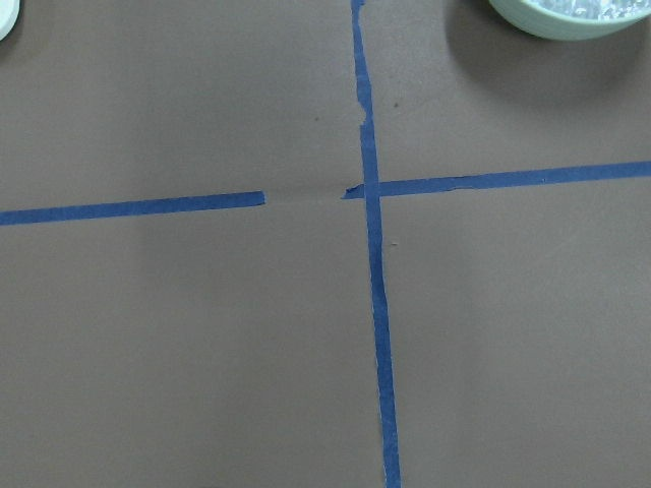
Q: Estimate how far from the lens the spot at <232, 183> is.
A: 319 millimeters.
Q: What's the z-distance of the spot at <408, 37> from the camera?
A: 325 millimeters.
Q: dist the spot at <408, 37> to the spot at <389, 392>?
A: 240 millimeters.
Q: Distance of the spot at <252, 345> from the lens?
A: 306 millimeters.
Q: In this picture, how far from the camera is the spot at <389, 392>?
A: 299 millimeters.
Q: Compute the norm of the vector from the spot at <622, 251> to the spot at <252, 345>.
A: 247 millimeters.
